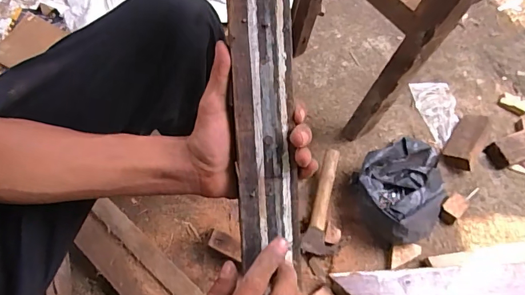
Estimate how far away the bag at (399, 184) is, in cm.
82.3
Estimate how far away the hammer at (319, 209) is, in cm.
82.9
